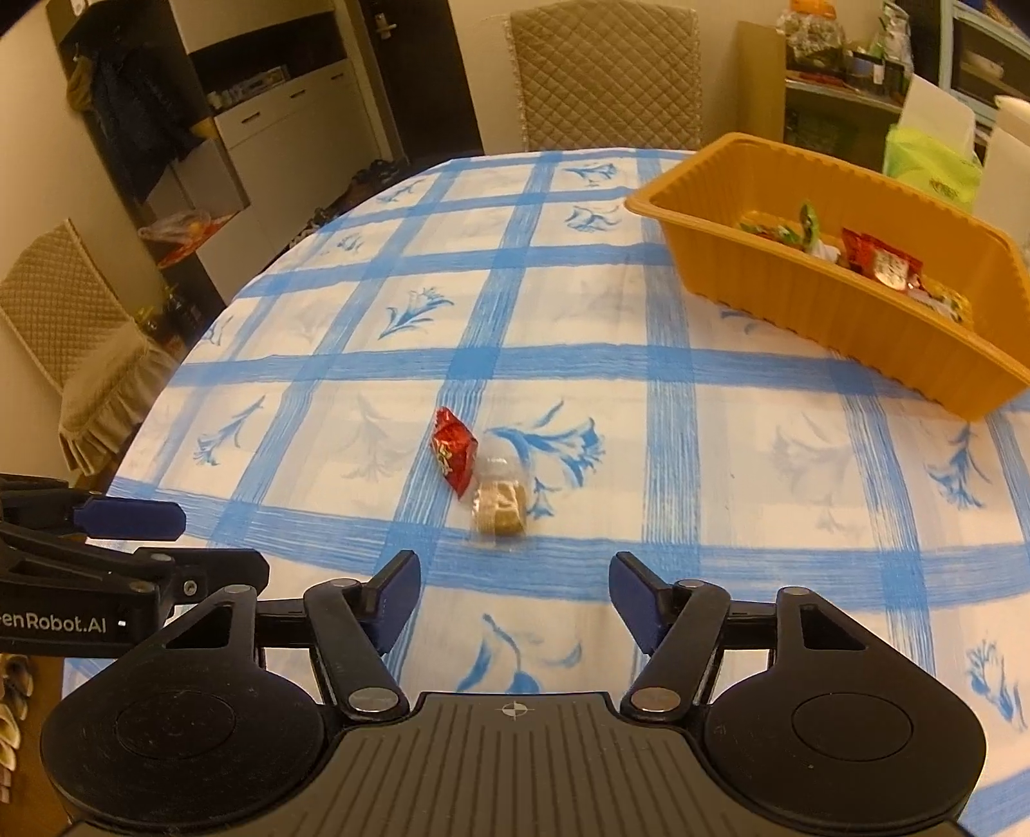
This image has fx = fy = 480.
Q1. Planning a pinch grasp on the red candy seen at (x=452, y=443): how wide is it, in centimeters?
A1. Somewhere near 2.0 centimeters.

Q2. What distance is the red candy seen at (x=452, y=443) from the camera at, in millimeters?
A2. The red candy seen at (x=452, y=443) sits about 218 millimeters away.

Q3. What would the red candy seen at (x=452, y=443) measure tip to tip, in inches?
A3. Looks like 1.5 inches.

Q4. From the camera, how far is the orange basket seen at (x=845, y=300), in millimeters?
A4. The camera is 199 millimeters from the orange basket seen at (x=845, y=300).

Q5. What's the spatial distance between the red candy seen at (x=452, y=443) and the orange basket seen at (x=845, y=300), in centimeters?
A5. About 21.4 centimeters, straight-line.

